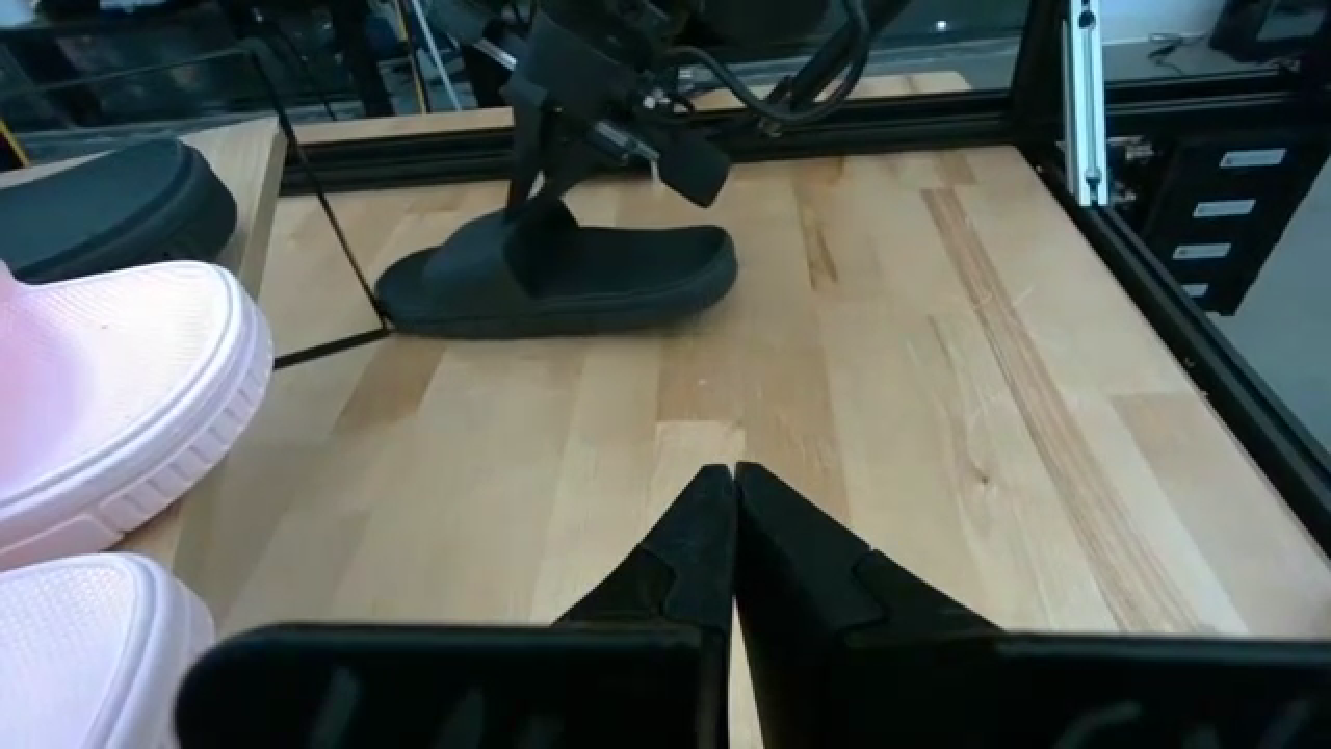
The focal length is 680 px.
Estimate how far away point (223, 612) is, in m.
0.304
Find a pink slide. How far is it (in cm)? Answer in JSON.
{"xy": [136, 346], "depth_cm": 16.6}
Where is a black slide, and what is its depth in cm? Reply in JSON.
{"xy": [533, 277], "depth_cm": 40.7}
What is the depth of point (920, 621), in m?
0.059
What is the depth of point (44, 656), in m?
0.099
